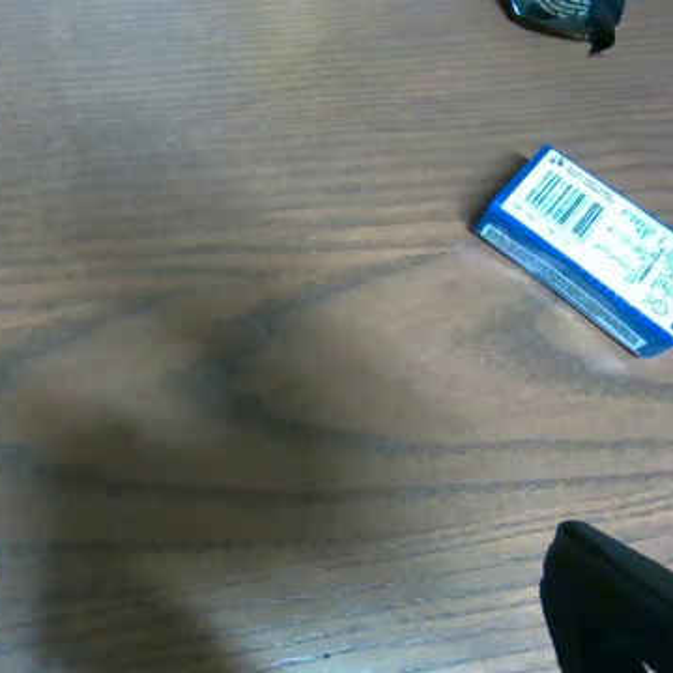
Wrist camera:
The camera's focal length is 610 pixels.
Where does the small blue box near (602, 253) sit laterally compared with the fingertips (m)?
right by 0.116
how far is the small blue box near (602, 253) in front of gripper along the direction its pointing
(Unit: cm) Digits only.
12.6
